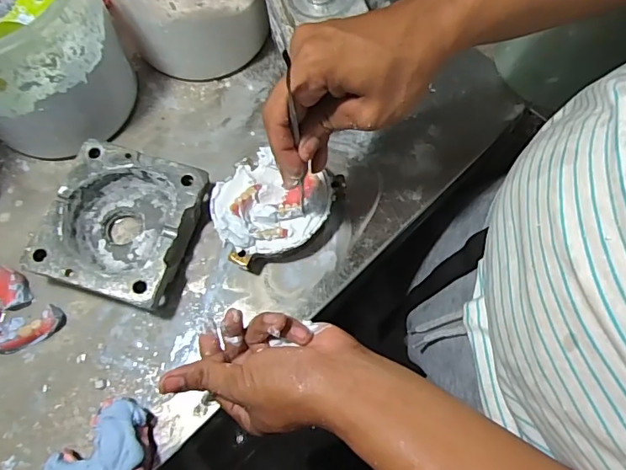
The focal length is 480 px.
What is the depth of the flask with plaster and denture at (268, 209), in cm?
43.4
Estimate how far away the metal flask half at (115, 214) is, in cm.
42.4
